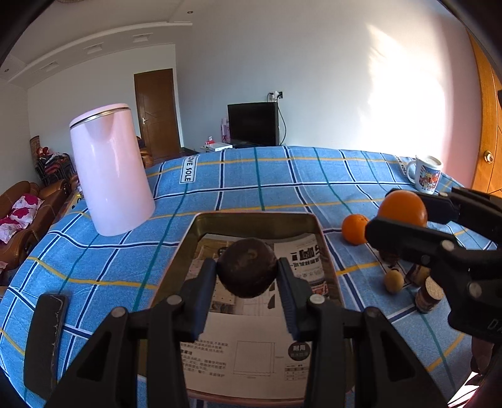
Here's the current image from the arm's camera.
Seen from the camera, does reaching the dark brown round fruit near (246,268) from its left put the hand between the tall pink kettle near (112,176) and the dark brown round fruit near (246,268)? -> yes
If this image were projected onto a thin screen and watched from in front of the screen, would the tall pink kettle near (112,176) appear to the left or right of the dark brown round fruit near (246,268)? -> left
At a constant speed, which of the tall pink kettle near (112,176) or the dark brown round fruit near (246,268) would the camera reach sooner if heading straight for it? -> the dark brown round fruit
Would a camera move just long enough to touch the tall pink kettle near (112,176) be too short to touch the dark brown round fruit near (246,268)? -> no
If you index the photo as a matrix with rows counted from the top, does the dark brown round fruit near (246,268) sit in a later row than the tall pink kettle near (112,176)? -> yes
